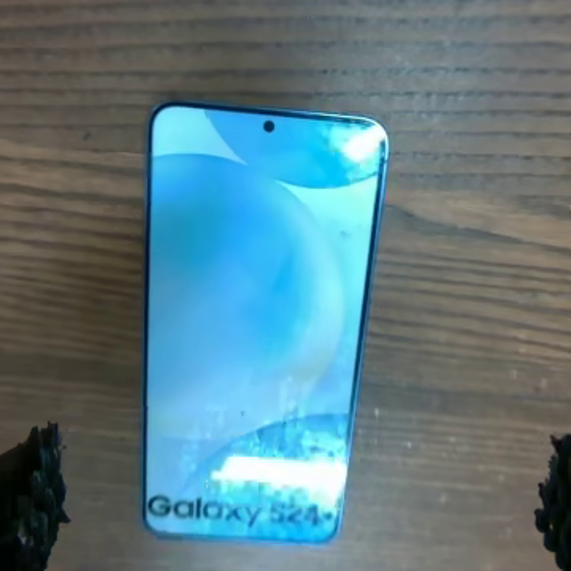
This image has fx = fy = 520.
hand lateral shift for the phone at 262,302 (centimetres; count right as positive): -1.5
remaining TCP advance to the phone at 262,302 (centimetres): 8.3
